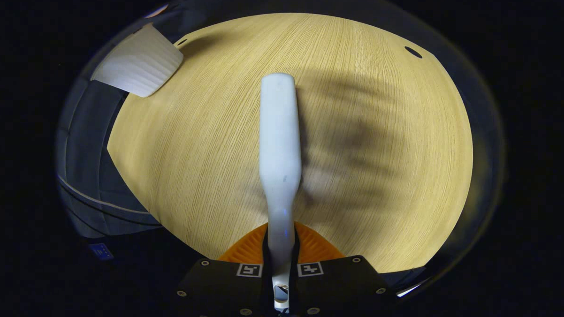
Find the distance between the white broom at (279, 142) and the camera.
11.3 centimeters
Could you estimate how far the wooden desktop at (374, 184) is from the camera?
14.2 centimeters
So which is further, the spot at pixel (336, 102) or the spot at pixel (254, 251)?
the spot at pixel (336, 102)
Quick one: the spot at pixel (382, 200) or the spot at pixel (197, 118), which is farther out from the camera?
the spot at pixel (197, 118)
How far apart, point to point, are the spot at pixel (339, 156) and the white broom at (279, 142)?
7.4 centimeters
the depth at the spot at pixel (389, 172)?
13.9 centimeters
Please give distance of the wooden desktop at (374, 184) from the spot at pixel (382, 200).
2.5 centimeters
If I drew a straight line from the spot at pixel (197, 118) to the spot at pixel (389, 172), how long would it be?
25.3 centimeters
